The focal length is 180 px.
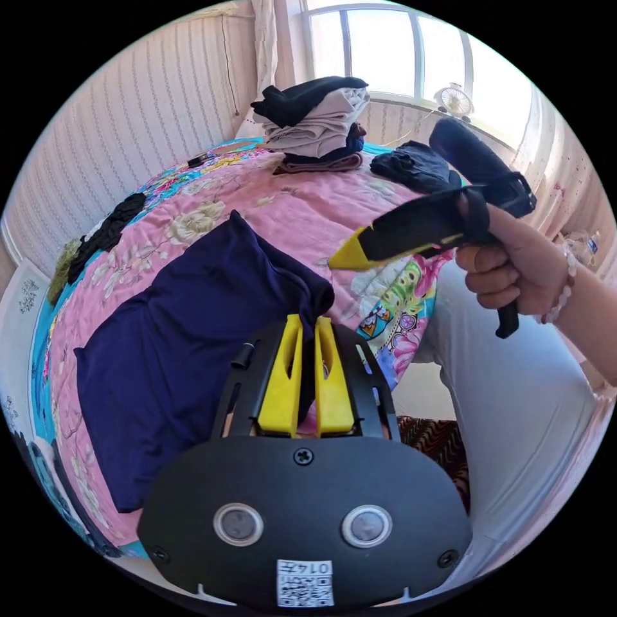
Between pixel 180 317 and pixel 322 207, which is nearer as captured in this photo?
pixel 180 317

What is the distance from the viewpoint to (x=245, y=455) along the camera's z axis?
44mm

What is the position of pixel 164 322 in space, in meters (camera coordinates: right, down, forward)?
(-0.229, 0.011, 0.229)

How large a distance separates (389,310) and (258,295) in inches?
7.49

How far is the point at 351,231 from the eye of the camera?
297 millimetres

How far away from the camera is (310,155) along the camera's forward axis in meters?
0.421

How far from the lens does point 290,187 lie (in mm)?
403

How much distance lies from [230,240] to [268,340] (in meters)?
0.263

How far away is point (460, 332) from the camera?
0.750 feet

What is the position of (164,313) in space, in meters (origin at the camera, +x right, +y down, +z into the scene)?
(-0.234, -0.003, 0.234)

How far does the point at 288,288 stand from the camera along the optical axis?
234mm

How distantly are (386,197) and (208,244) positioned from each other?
419 millimetres

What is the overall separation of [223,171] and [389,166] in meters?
0.635

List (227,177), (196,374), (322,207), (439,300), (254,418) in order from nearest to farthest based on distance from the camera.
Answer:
1. (254,418)
2. (196,374)
3. (439,300)
4. (322,207)
5. (227,177)

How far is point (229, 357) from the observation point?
8.12 inches

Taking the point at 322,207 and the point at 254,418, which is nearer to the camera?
the point at 254,418

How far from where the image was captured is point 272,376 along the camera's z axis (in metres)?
0.078

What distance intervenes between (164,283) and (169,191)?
0.775m

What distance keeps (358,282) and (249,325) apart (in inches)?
6.33

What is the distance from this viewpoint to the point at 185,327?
8.69 inches

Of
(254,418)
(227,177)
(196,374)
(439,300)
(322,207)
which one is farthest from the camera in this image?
(227,177)

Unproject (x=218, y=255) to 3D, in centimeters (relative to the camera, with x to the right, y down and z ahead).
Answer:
(-15.6, -10.0, 27.3)

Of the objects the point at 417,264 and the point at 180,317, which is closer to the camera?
the point at 180,317
